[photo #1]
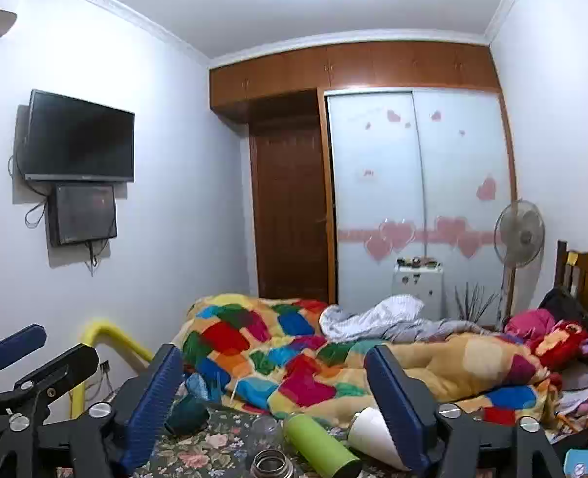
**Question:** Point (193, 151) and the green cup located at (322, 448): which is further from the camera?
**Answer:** point (193, 151)

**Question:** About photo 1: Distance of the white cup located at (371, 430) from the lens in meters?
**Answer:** 0.42

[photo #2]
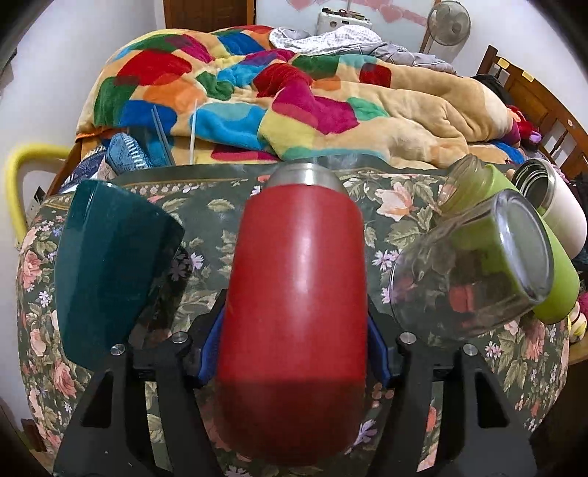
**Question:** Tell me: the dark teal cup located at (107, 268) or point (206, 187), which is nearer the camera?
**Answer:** dark teal cup located at (107, 268)

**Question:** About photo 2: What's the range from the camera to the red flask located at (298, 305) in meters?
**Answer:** 0.07

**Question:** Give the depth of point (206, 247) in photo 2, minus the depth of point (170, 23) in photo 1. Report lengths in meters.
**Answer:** -1.59

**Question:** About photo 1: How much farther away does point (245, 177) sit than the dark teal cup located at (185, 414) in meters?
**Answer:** 2.74

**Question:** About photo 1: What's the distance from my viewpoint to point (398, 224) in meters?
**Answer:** 2.26

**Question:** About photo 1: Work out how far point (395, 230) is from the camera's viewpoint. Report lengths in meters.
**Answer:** 2.26

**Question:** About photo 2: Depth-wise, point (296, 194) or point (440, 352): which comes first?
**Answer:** point (440, 352)

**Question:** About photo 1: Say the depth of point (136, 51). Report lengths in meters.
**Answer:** 1.60

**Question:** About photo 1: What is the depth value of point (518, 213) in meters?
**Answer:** 1.51

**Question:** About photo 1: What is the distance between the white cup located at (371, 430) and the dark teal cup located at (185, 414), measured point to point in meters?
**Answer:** 0.37

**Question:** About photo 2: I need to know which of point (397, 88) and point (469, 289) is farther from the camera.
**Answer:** point (397, 88)

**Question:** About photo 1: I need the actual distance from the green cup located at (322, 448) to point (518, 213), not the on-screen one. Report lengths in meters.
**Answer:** 1.82

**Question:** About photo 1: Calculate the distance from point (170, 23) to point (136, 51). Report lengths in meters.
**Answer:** 0.39

